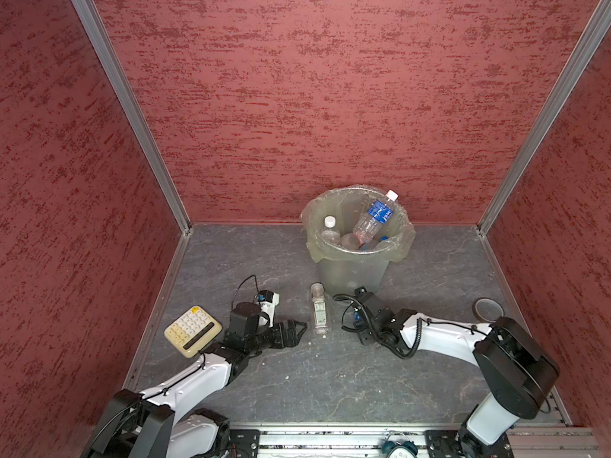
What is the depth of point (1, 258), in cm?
55.4
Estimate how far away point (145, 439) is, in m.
0.42
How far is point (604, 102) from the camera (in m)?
0.75
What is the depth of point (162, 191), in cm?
111.2
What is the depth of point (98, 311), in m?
0.79
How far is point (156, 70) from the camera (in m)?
0.84
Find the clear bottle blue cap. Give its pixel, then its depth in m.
(367, 247), 0.944 m
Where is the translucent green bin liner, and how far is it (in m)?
(342, 224), 1.030 m
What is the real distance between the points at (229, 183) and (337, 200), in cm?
42.6
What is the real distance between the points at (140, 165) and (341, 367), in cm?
87.2
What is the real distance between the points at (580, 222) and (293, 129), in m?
0.83
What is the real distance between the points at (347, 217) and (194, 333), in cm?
58.6
